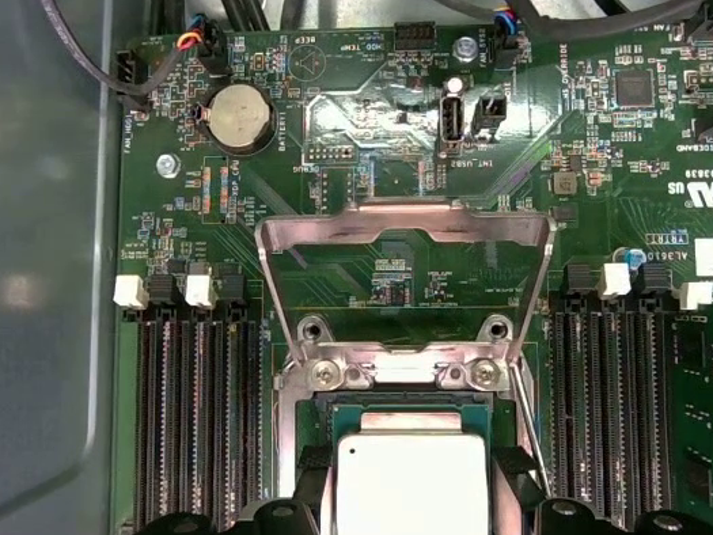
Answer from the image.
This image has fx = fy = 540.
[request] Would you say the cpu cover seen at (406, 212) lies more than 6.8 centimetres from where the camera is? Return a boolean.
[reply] True
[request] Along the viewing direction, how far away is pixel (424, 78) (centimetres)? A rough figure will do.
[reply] 17
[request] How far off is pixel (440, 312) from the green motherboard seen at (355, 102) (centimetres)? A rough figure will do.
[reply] 7
